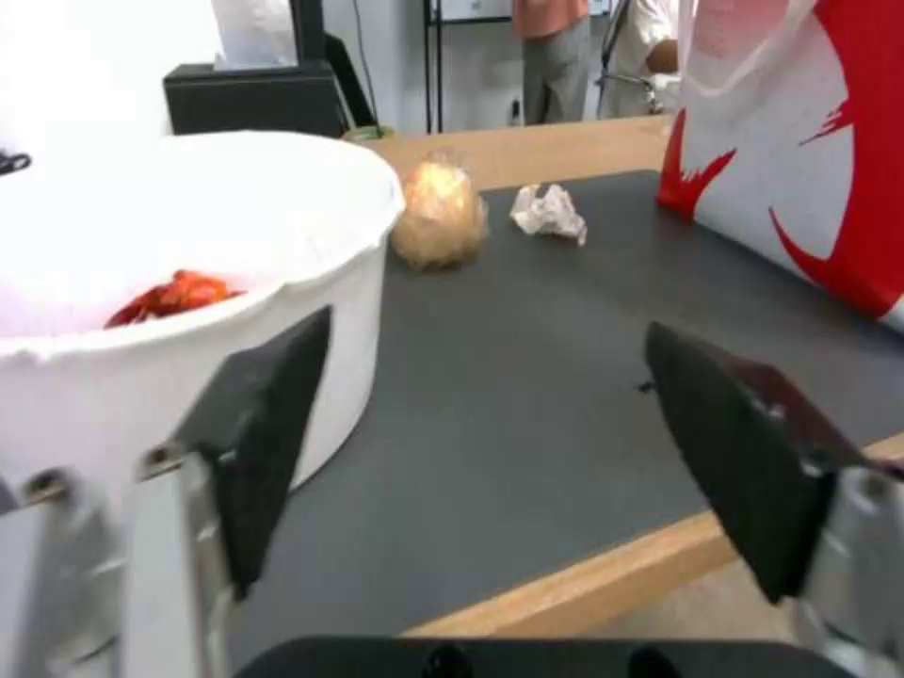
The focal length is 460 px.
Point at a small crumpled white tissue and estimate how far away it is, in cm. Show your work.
Position in the image: (550, 212)
Edge pixels: (512, 203), (582, 217)
Size in pixels = sqrt((582 - 512)^2 + (217 - 203)^2) = 71 px
Actual size ≈ 7.1 cm
Distance from the camera = focal length * actual size / size in pixels = 460 * 7.1 / 71 = 46.0 cm
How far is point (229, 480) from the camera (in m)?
0.078
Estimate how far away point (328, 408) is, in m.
0.216
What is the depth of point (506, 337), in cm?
32.2
